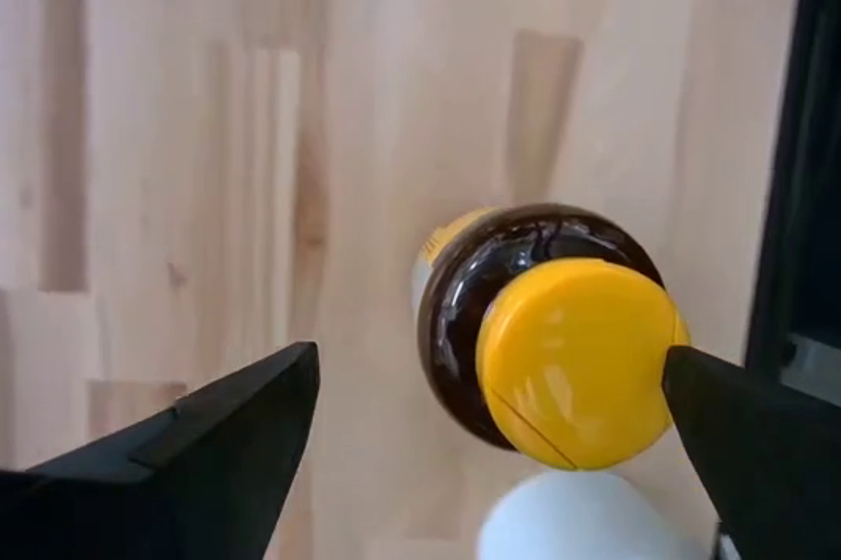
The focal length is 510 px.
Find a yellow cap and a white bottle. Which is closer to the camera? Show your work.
Yellow cap: pixel (583, 324), depth ~ 10.4 cm
White bottle: pixel (572, 515), depth ~ 25.7 cm
Compare the depths: 10.4 < 25.7
Closer: yellow cap
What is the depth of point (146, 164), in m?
0.219
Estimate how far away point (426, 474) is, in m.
0.251
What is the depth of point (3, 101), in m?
0.210
